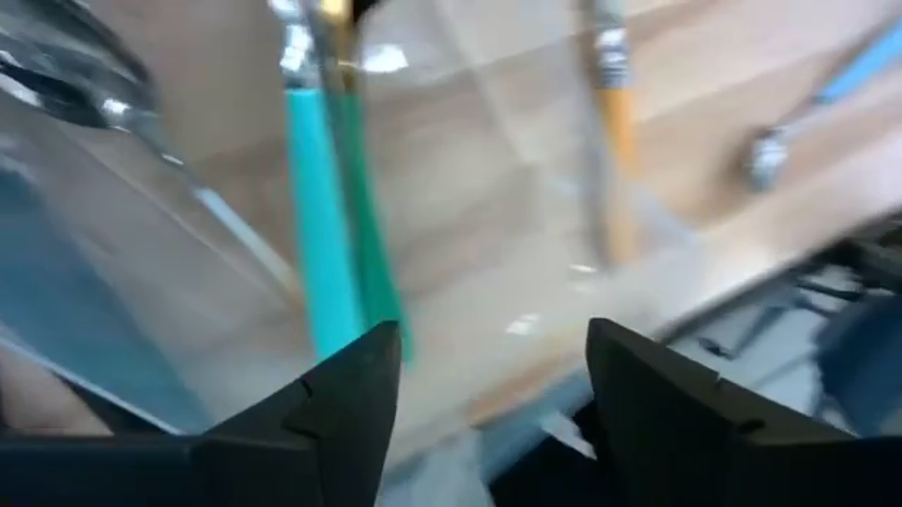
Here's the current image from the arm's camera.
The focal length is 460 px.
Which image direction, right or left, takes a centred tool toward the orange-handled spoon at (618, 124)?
right

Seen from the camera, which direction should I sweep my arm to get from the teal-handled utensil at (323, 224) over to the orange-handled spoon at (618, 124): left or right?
right

